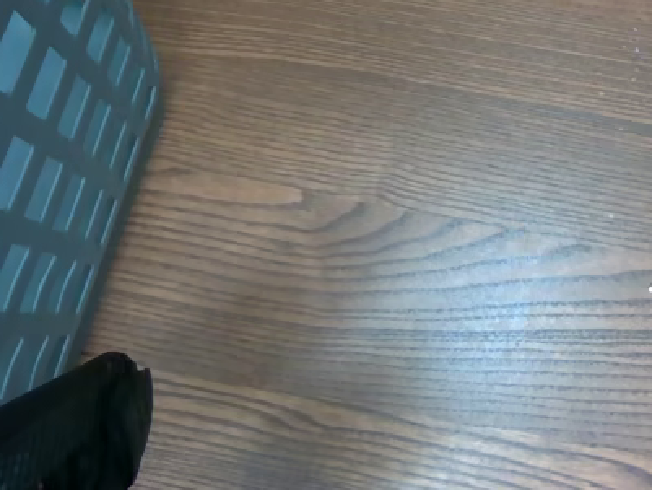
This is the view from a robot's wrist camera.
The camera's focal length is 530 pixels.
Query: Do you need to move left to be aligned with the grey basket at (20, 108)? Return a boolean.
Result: True
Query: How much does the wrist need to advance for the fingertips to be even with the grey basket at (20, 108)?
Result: About 11.0 cm, forward only.
